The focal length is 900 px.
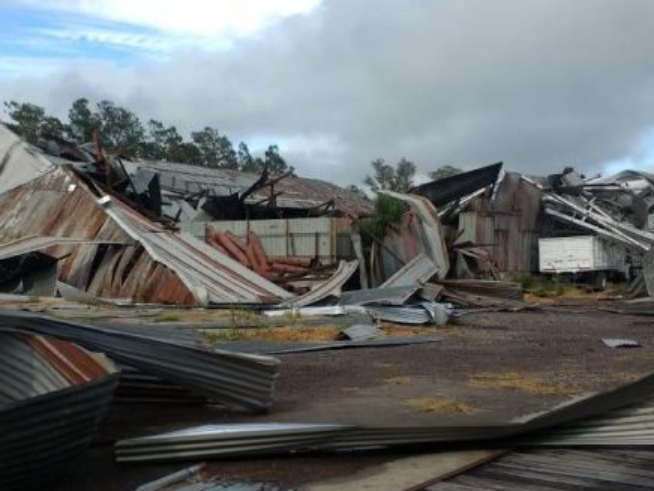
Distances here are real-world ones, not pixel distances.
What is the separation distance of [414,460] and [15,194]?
729 inches

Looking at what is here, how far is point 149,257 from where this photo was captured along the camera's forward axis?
63.9 ft

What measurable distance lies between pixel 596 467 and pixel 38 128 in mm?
47837

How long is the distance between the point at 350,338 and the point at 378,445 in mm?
7797

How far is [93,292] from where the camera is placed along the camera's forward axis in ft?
65.3

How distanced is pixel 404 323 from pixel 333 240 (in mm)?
6733

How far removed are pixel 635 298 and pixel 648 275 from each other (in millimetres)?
757

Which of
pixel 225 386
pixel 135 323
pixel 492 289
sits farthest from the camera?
pixel 492 289

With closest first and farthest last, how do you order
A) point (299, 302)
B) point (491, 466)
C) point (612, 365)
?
point (491, 466)
point (612, 365)
point (299, 302)

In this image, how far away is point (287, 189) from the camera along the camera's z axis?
114 feet

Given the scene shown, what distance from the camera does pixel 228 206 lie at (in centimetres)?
2555

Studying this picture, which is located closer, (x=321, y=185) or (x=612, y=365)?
(x=612, y=365)

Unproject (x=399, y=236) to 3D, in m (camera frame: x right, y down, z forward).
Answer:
(1.91, -0.22, 23.88)

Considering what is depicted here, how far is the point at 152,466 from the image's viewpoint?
5130mm

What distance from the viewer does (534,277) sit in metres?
29.6

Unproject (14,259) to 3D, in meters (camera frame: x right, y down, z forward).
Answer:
(-6.71, 0.28, 18.88)

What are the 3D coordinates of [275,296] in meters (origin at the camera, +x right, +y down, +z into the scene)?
(-1.13, 1.11, 19.45)

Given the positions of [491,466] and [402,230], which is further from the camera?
[402,230]

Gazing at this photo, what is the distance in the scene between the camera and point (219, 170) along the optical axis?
37.1m

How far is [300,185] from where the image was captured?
36.4 metres

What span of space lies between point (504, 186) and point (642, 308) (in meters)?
8.33

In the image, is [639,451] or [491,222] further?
[491,222]

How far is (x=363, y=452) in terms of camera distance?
541 cm
